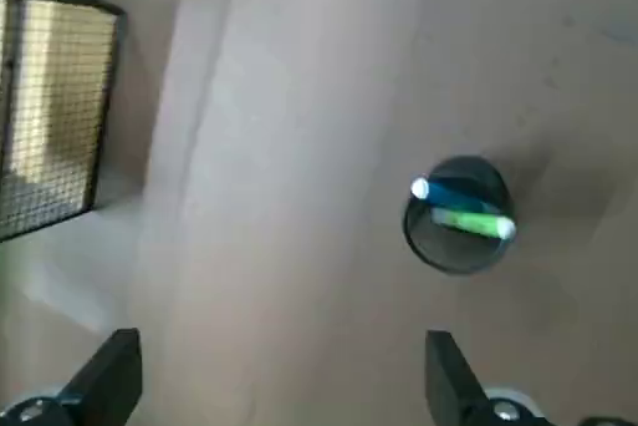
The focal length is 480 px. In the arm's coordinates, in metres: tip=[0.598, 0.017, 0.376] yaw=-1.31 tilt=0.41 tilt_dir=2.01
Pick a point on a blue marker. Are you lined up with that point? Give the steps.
Blue marker: at (454, 196)
Spot straight below the gripper: (448, 154)
Error right in the image ≈ 0.020 m
Error up in the image ≈ -0.019 m
Image right, in the arm's axes = (cos(yaw), sin(yaw)) = (cos(-1.31), sin(-1.31)) = (0.258, -0.966)
Image up, in the arm's axes = (-sin(yaw), cos(yaw)) = (0.966, 0.258)
Move = error right * image right + error up * image up = 0.020 * (0.258, -0.966) + (-0.019) * (0.966, 0.258) = (-0.013, -0.024) m
New position = tip + move = (0.598, 0.017) + (-0.013, -0.024) = (0.585, -0.007) m
Length of the move = sqrt((-0.013)^2 + (-0.024)^2) = 0.027 m
Lined up (within 0.02 m)? 0.027 >= 0.02, so no
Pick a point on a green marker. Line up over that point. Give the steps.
Green marker: at (473, 223)
Spot straight below the gripper: (448, 154)
Error right in the image ≈ 0.035 m
Error up in the image ≈ -0.043 m
Image right, in the arm's axes = (cos(yaw), sin(yaw)) = (cos(-1.31), sin(-1.31)) = (0.258, -0.966)
Image up, in the arm's axes = (-sin(yaw), cos(yaw)) = (0.966, 0.258)
Move = error right * image right + error up * image up = 0.035 * (0.258, -0.966) + (-0.043) * (0.966, 0.258) = (-0.033, -0.045) m
New position = tip + move = (0.598, 0.017) + (-0.033, -0.045) = (0.565, -0.028) m
Length of the move = sqrt((-0.033)^2 + (-0.045)^2) = 0.056 m
Lined up already (within 0.02 m)? 0.056 >= 0.02, so no
